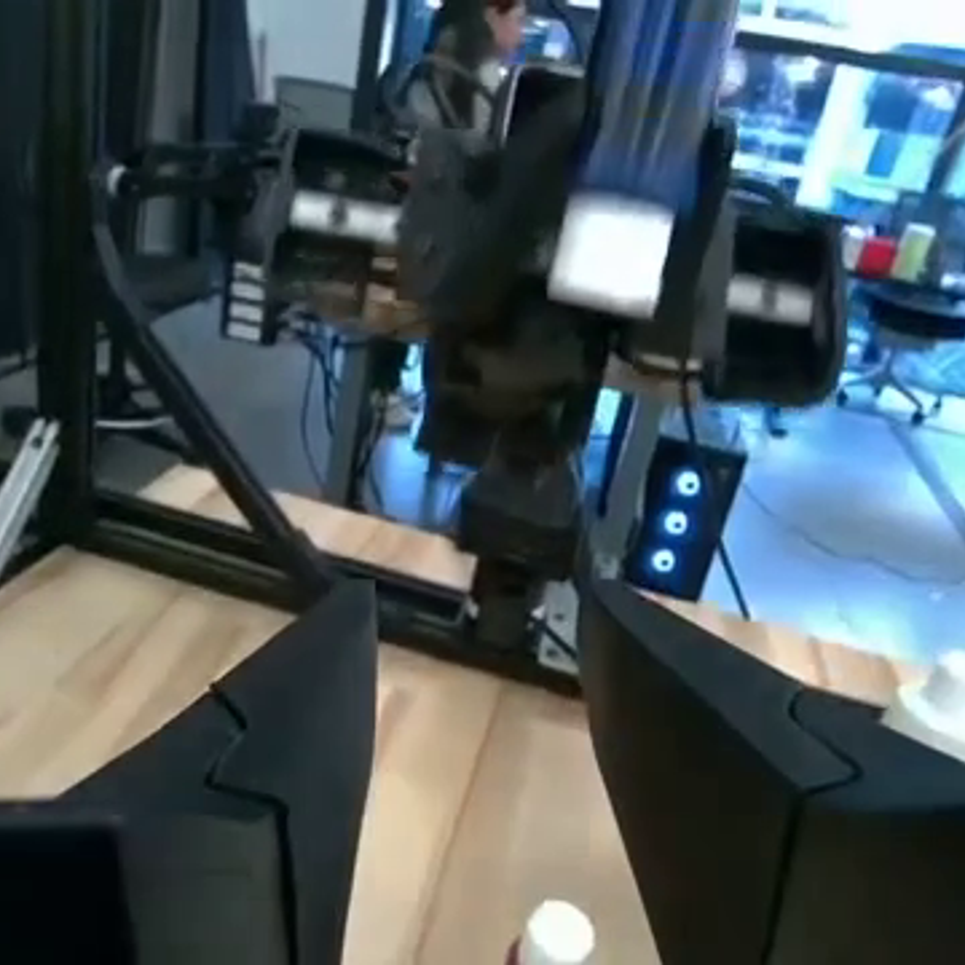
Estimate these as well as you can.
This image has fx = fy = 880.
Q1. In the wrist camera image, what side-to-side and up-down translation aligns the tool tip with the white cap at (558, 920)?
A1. Move 47 millimeters to the right and 229 millimeters down.

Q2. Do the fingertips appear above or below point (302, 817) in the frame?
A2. The fingertips appear above point (302, 817) in the frame.

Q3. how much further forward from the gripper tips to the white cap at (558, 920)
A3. About 163 millimeters, forward only.

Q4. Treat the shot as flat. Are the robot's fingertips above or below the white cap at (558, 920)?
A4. In the shot, the robot's fingertips are above the white cap at (558, 920).

